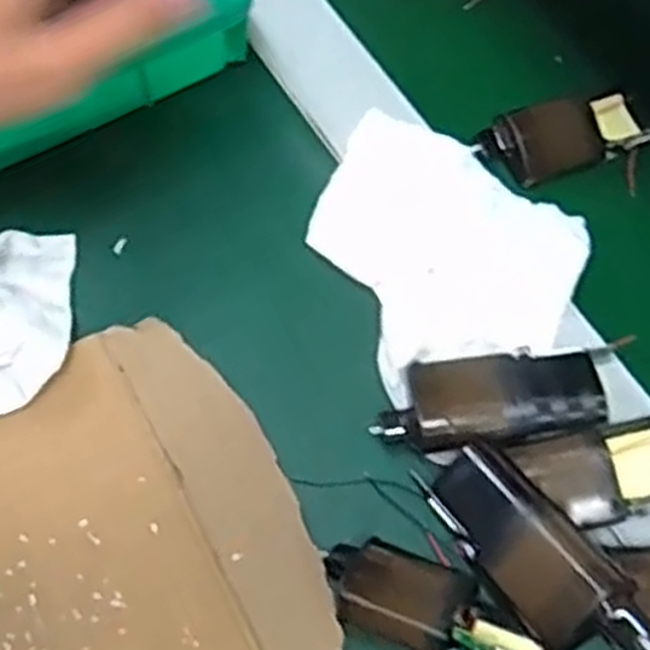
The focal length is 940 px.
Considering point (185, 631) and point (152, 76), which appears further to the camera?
point (152, 76)

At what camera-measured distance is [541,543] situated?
1.158 feet

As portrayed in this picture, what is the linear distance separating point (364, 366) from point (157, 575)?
4.77 inches

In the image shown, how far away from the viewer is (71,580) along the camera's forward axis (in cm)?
37.5

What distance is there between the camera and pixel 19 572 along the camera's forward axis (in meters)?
0.38

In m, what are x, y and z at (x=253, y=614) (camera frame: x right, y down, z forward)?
(-0.028, 0.111, 0.373)

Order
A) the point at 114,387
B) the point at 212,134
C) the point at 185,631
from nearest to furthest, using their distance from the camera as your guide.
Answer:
the point at 185,631
the point at 114,387
the point at 212,134

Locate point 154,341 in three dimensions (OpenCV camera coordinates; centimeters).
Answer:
(-7.6, 0.7, 41.5)

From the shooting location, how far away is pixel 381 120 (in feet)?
1.53

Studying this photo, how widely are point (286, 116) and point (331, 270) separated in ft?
0.28

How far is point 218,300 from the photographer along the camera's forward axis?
0.43 m

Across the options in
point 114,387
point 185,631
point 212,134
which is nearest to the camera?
point 185,631

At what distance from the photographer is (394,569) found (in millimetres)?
362

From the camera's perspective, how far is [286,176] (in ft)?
1.48

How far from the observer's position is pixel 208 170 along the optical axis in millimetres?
457

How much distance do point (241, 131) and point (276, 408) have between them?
14.5 cm

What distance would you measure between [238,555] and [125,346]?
10.4 cm

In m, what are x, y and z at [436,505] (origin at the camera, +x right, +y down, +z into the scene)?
(0.044, 0.071, 0.385)

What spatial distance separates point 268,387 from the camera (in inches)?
16.24

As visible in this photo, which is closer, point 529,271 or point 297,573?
point 297,573

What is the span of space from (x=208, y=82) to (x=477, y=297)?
0.18 metres

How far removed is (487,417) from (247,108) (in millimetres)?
195

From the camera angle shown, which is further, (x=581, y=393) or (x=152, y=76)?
(x=152, y=76)
